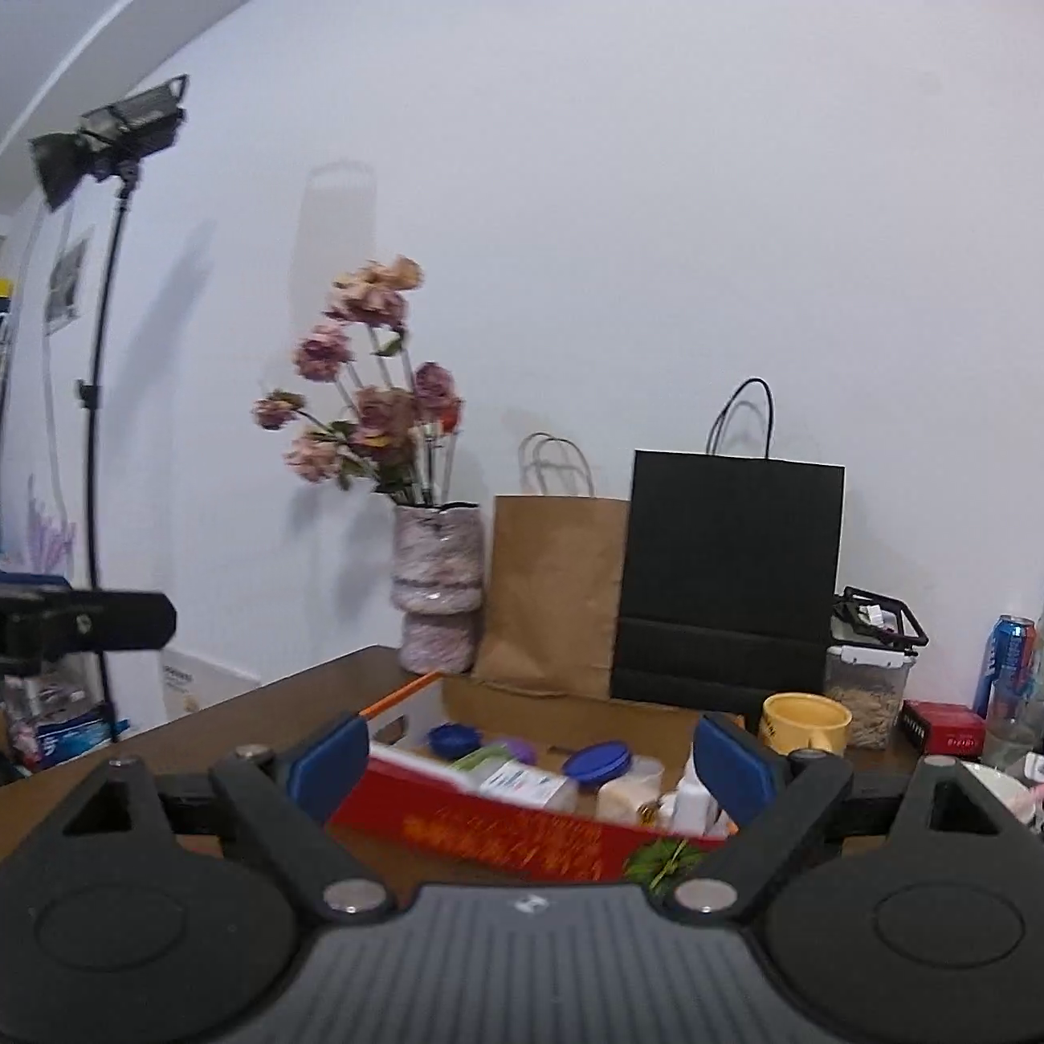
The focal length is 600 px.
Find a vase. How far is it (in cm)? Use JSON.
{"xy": [440, 560], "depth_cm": 80.2}
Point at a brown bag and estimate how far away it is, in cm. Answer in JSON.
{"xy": [556, 548], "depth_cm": 79.1}
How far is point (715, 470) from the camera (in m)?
0.65
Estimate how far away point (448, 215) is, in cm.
84.8
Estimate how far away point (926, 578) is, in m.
0.65
